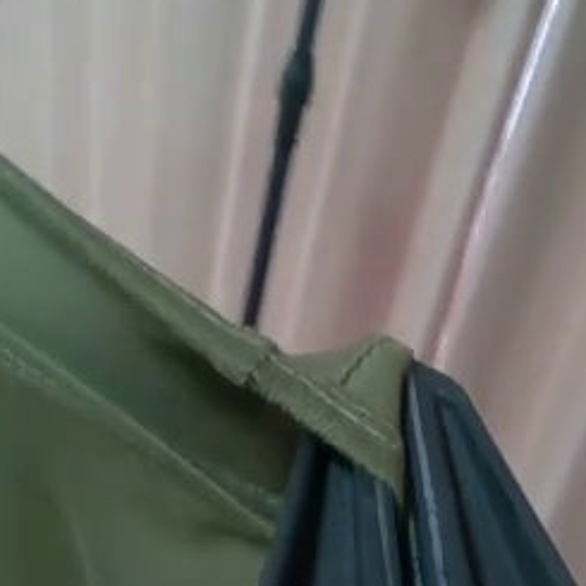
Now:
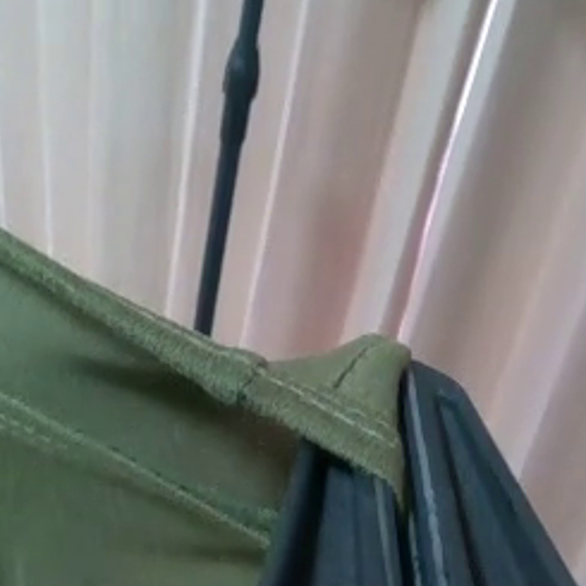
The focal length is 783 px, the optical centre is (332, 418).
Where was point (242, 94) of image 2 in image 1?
[295, 100]
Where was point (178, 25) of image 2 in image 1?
[232, 33]
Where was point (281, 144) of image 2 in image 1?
[329, 152]
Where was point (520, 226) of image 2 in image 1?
[568, 237]
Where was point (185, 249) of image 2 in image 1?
[230, 254]
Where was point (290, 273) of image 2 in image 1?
[334, 280]
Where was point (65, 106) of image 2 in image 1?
[117, 111]
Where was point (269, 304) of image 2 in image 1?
[312, 310]
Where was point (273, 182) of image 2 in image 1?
[321, 190]
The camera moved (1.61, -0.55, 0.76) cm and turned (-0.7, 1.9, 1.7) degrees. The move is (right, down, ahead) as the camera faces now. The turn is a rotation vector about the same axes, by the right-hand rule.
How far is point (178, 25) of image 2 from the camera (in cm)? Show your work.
Match in image 1: (232, 33)
Lens distortion: small
Corrected for the turn = (232, 33) rotated by (0.7, -1.9, -1.7) degrees = (193, 23)
Shift in x = 193 - 178 = 15 px
Pixels from centre = 193 - 332 = -139 px
Depth = (focal length × move right - pixels from centre × move ahead) / shift = (783 × 1.61 - (-139) × 0.76) / 15 = (1260.63 - (-105.64)) / 15 = 1366.27 / 15 = 91.1 cm
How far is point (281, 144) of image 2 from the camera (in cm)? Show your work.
Match in image 1: (329, 152)
Lens distortion: small
Corrected for the turn = (329, 152) rotated by (0.7, -1.9, -1.7) degrees = (295, 142)
Shift in x = 295 - 281 = 14 px
Pixels from centre = 295 - 332 = -37 px
Depth = (focal length × move right - pixels from centre × move ahead) / shift = (783 × 1.61 - (-37) × 0.76) / 14 = (1260.63 - (-28.12)) / 14 = 1288.75 / 14 = 92.1 cm
